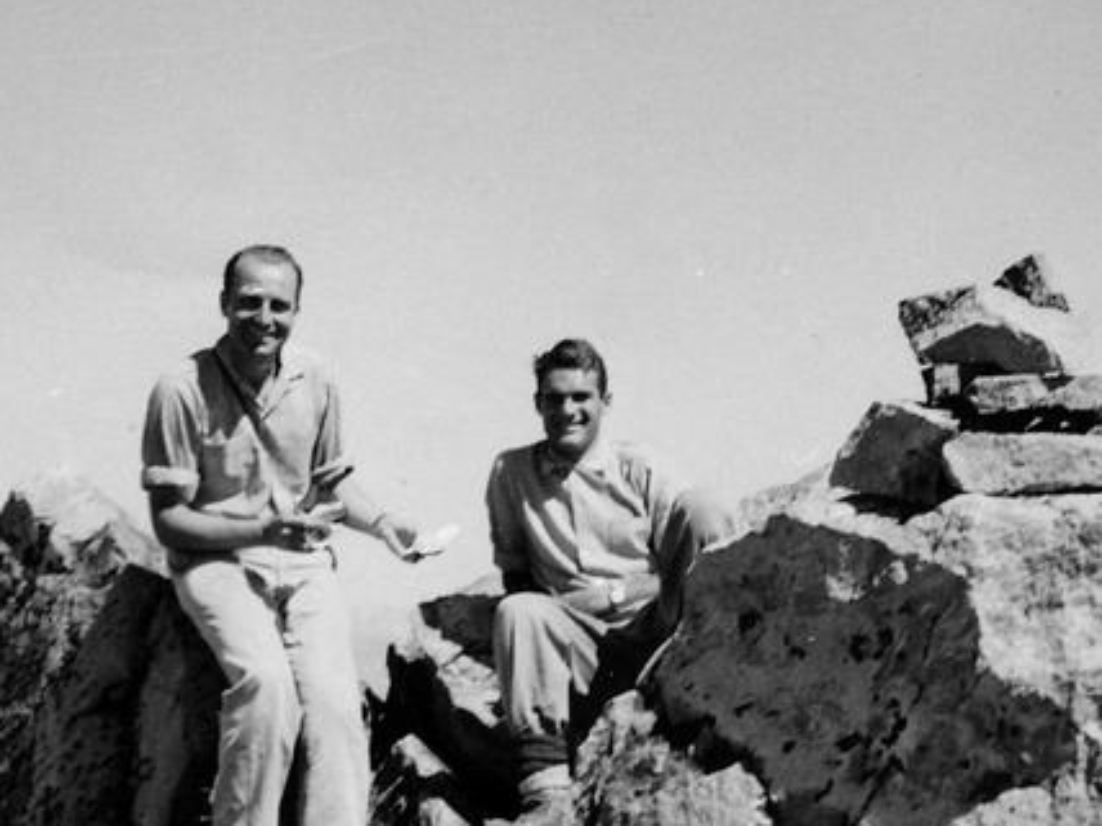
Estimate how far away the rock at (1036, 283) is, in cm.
745.5
